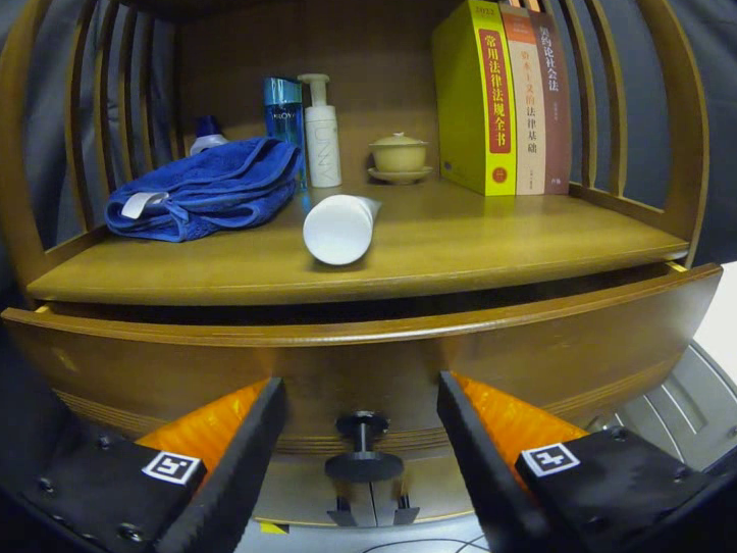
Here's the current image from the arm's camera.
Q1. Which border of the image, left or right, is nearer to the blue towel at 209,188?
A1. left

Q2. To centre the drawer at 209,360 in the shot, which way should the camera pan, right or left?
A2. left

